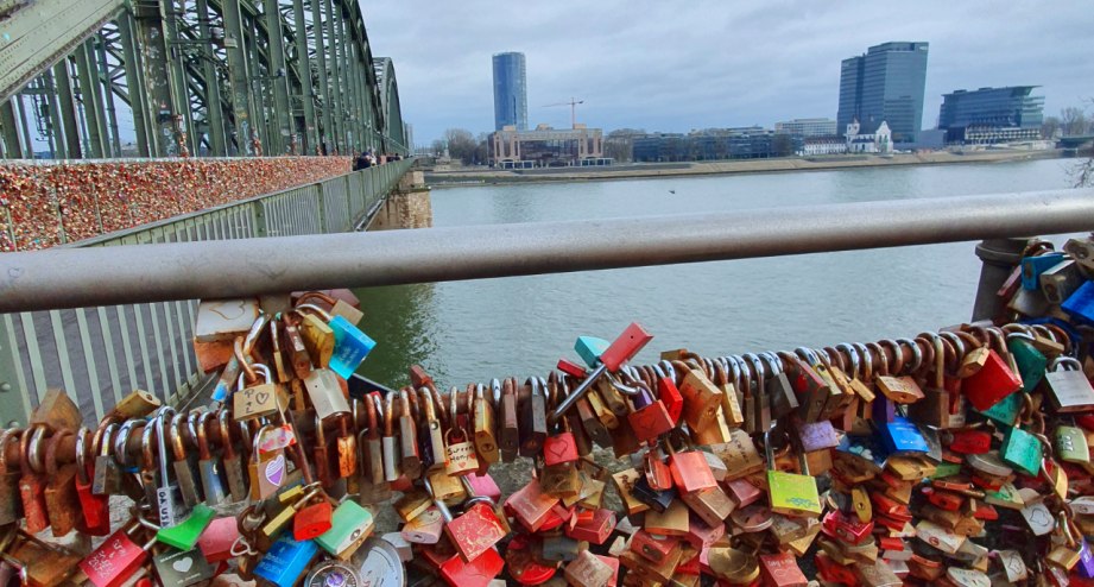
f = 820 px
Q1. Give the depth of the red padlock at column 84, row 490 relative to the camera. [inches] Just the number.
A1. 23.7

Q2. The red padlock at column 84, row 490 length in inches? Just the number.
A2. 3.1

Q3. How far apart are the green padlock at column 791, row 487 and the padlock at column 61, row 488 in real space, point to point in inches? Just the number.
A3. 22.2

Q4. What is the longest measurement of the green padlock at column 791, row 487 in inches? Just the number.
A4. 3.1

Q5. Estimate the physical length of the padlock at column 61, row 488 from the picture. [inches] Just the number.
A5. 3.0

